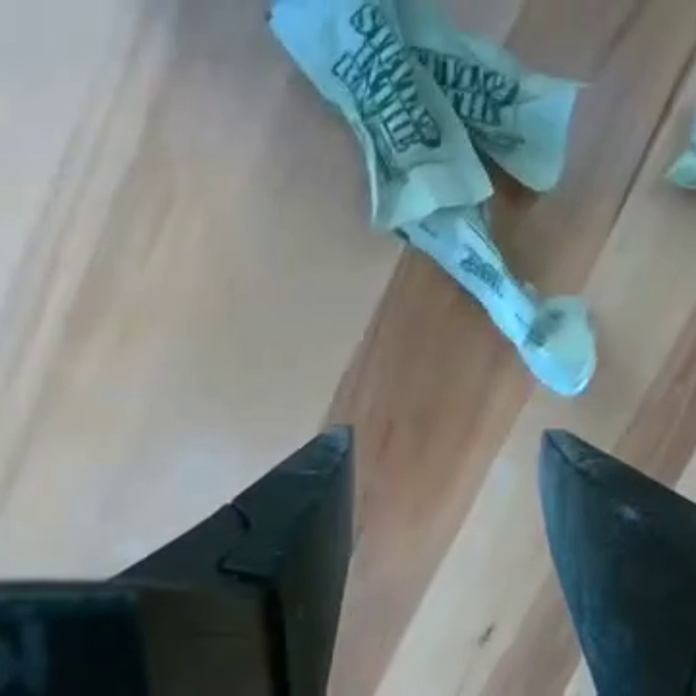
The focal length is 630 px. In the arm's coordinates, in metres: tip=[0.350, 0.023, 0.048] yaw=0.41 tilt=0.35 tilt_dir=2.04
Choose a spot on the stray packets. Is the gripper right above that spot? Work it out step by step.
Stray packets: at (434, 136)
Spot straight below the gripper: (444, 430)
Gap right in the image ≈ -0.002 m
Gap up in the image ≈ 0.068 m
Image right, in the arm's axes = (cos(yaw), sin(yaw)) = (cos(0.41), sin(0.41)) = (0.917, 0.399)
Image up, in the arm's axes = (-sin(yaw), cos(yaw)) = (-0.399, 0.917)
Move = gap right × image right + gap up × image up = -0.002 × (0.917, 0.399) + 0.068 × (-0.399, 0.917) = (-0.029, 0.062) m
Target = tip + move = (0.350, 0.023) + (-0.029, 0.062) = (0.321, 0.085) m
Distance to move = √((-0.029)² + 0.062²) = 0.068 m
Lined up (within 0.02 m)? 0.068 ≥ 0.02, so no
